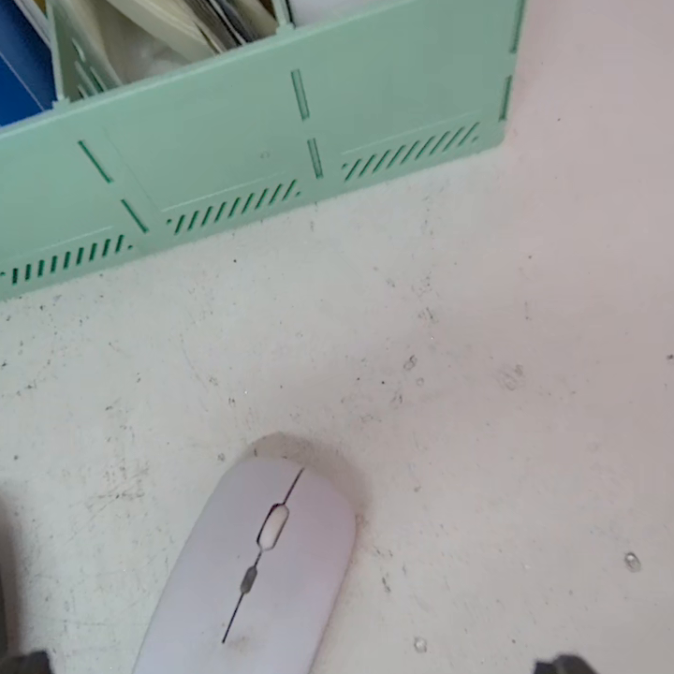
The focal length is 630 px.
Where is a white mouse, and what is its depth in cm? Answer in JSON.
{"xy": [249, 595], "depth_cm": 21.4}
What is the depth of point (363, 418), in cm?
25.4
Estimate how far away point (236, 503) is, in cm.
23.1
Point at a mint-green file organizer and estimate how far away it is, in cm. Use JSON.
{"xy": [329, 108], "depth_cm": 24.1}
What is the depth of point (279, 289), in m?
0.28
